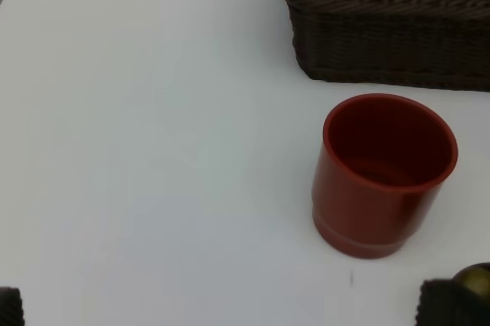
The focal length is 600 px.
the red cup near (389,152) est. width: 7.3 cm
